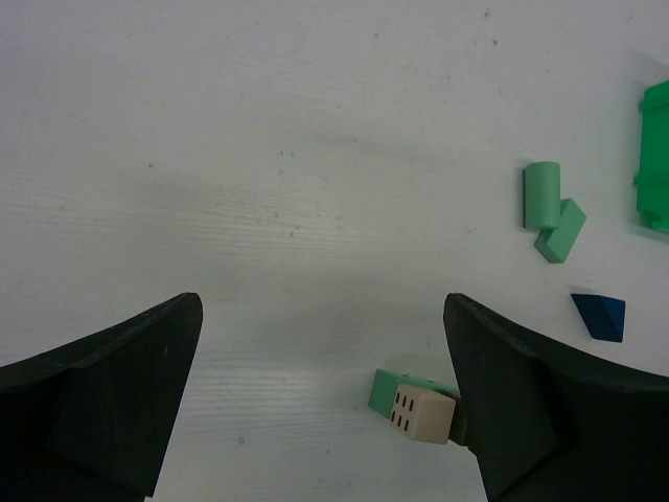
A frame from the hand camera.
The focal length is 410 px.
What's the grasp width for the tan cube at (421, 415)?
A) 3.9 centimeters
B) 2.8 centimeters
C) 2.0 centimeters
A
